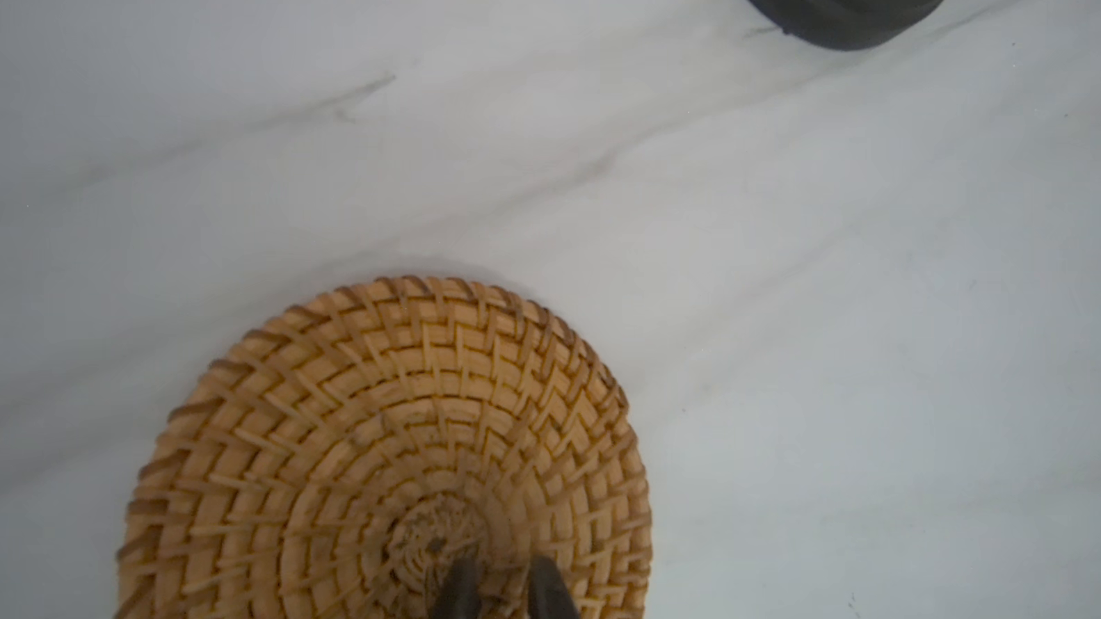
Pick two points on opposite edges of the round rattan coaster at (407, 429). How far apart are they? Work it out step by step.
Real span ≈ 10.6 cm
Edges: (127, 513), (649, 513)
Span in pixels = 649 - 127 = 522 px
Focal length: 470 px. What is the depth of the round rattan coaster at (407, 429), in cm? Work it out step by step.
Depth = focal length × real span / span in pixels = 470 × 10.6 / 522 = 9.5 cm
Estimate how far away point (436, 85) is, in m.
0.110
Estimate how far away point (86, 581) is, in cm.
8.4
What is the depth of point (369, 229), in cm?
10.3
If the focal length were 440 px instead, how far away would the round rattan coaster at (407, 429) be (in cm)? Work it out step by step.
Depth = focal length × real span / span in pixels = 440 × 10.6 / 522 = 8.9 cm
